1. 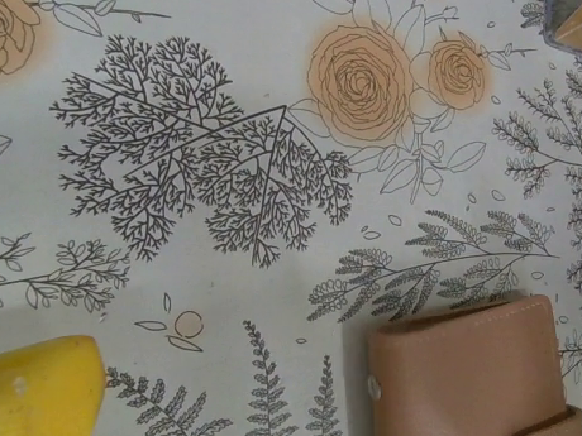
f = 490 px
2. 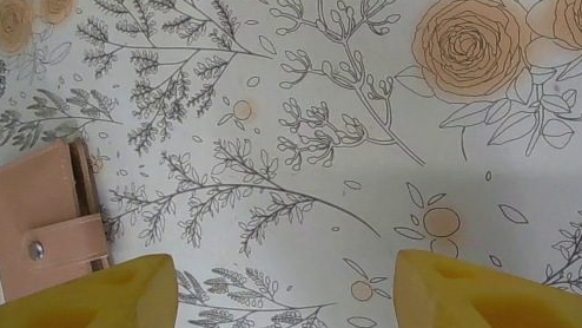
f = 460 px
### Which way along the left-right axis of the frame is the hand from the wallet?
right

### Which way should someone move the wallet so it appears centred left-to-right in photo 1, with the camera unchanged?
left

